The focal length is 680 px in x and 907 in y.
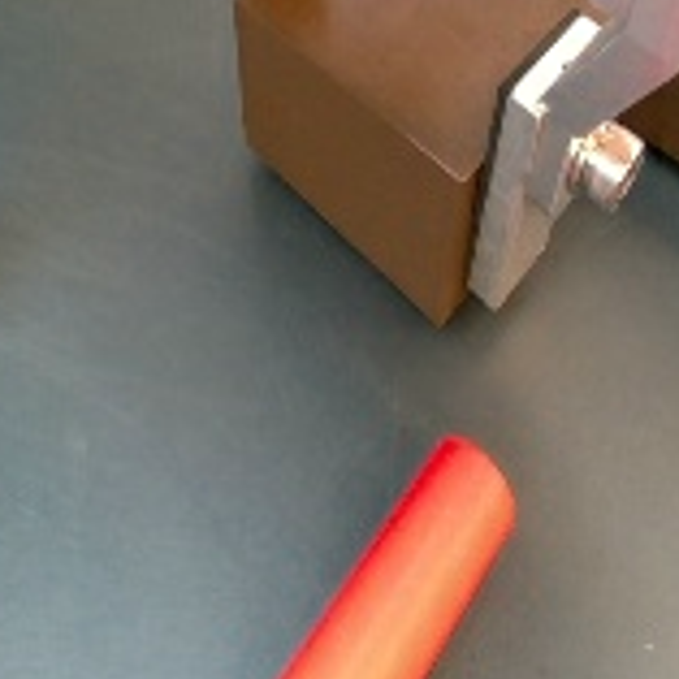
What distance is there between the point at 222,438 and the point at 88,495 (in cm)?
2.5

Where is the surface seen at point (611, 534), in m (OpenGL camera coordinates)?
(0.047, -0.025, -0.119)

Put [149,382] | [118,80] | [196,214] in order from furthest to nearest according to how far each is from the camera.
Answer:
[118,80] > [196,214] > [149,382]

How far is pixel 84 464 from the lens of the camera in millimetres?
124

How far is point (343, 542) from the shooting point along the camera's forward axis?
0.387 ft

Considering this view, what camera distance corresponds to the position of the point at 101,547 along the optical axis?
0.117 metres

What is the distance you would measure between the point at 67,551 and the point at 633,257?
12.4cm

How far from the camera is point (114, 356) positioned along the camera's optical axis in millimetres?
135

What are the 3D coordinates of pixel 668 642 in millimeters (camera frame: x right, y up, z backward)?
(53, -36, -111)

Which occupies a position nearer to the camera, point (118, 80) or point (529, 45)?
point (529, 45)

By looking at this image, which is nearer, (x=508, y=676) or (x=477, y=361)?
(x=508, y=676)

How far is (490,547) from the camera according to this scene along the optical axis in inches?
4.01

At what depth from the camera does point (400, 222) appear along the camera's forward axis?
142 mm

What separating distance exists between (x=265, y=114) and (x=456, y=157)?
5.5 cm

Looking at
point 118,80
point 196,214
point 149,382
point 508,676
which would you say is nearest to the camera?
point 508,676

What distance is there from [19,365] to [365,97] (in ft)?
0.262

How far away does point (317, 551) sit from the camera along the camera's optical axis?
0.117 metres

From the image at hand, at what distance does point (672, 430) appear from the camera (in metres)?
0.129

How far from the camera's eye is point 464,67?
0.140 m

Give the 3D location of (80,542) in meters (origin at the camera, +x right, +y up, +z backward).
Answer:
(-0.044, -0.026, -0.117)

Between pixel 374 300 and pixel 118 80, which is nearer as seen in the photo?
pixel 374 300

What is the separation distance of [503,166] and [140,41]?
0.374 ft
